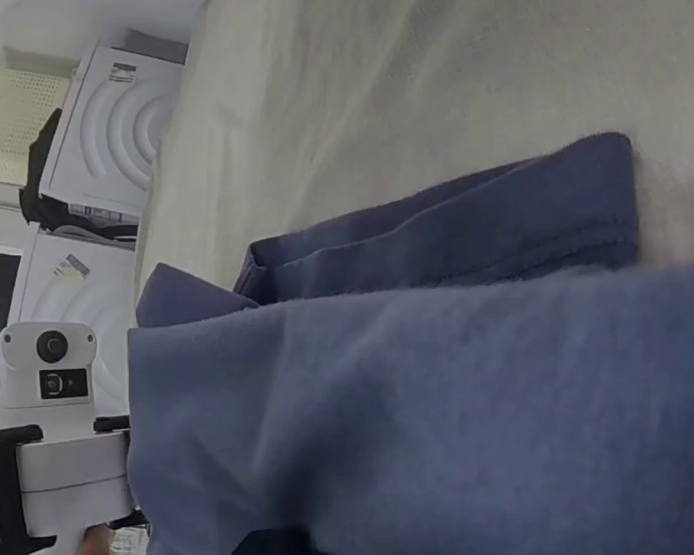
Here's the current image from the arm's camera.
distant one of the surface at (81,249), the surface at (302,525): surface at (81,249)
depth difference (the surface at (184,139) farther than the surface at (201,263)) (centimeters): 32.9
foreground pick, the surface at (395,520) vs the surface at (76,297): surface at (395,520)
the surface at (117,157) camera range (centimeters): 122.7
